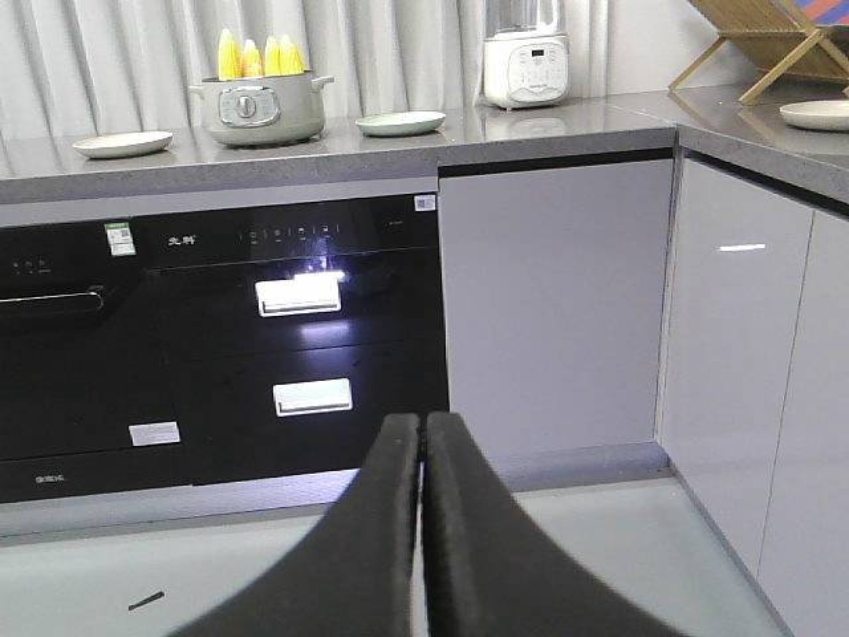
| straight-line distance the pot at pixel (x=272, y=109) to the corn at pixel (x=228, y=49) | 0.2 metres |
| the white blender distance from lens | 1.6 metres |
